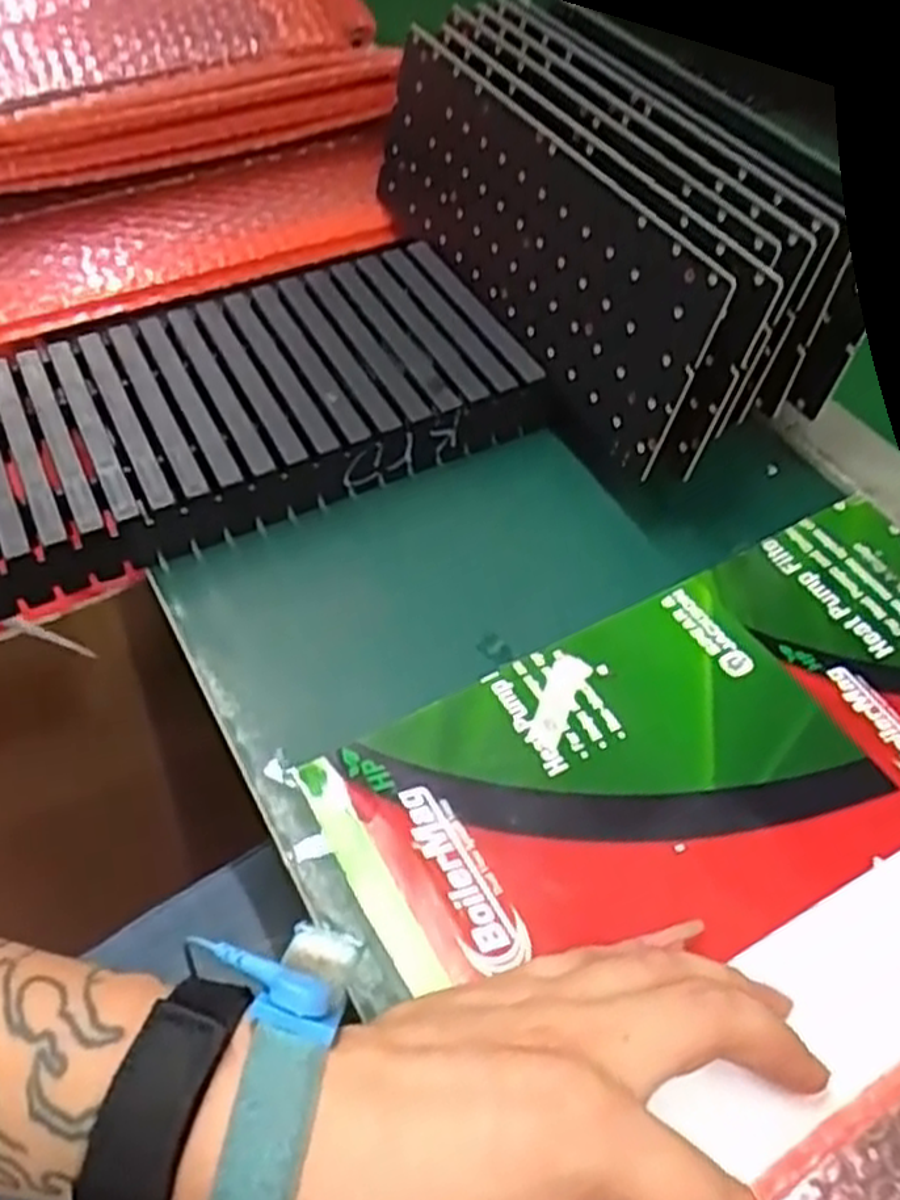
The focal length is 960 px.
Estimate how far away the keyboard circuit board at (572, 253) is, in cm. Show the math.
Edges: (415, 32), (642, 478)
Physical span ~ 24.8 cm
Span in pixels = sqrt((642 - 415)**2 + (478 - 32)**2) = 500 px
Depth = focal length * physical span / span in pixels = 960 * 24.8 / 500 = 47.6 cm
